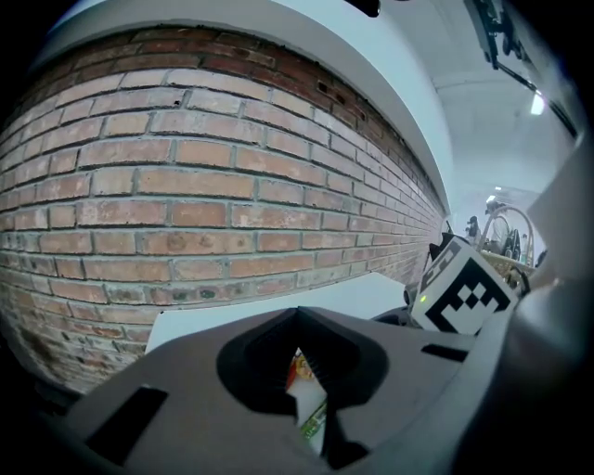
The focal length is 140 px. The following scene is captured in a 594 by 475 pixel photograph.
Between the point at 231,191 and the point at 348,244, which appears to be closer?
the point at 231,191

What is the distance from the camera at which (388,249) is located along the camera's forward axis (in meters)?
0.667

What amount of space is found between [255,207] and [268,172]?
0.274 feet

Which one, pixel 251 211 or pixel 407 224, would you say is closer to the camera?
pixel 251 211

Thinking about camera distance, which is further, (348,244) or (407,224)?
(407,224)

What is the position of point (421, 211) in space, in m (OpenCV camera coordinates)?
(1.050, -0.228, 0.925)

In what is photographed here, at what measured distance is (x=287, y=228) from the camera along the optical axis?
34.2cm

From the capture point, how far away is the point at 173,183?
0.655 feet

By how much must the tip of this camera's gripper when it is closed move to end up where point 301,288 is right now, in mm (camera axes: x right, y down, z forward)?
(9, 93, 298)

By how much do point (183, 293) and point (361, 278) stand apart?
1.979 ft

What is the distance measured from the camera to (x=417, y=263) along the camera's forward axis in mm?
1165

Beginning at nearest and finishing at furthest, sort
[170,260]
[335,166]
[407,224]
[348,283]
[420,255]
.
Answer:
[170,260]
[335,166]
[348,283]
[407,224]
[420,255]

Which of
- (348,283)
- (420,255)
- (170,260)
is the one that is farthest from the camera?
(420,255)

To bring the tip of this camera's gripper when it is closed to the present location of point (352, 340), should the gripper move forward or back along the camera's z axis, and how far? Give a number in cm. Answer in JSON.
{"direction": "back", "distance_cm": 5.5}

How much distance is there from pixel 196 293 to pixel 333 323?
314 mm

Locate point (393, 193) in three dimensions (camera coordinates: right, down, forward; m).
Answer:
(0.473, -0.224, 0.584)

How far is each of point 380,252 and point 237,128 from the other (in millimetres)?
722

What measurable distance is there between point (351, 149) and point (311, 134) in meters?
0.161

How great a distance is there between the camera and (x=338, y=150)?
368mm

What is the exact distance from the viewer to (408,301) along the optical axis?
120mm

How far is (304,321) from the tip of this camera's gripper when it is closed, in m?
0.018

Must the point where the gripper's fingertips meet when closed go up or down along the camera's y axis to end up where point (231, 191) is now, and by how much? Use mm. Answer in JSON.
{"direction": "up", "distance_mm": 149}

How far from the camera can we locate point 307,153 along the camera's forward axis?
323 mm

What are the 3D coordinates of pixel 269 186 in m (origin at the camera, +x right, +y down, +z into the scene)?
(-0.057, -0.116, 0.296)

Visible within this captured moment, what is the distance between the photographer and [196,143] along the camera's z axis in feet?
0.663

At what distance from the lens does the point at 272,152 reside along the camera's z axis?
0.920ft

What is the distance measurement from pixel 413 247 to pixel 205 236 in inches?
52.90
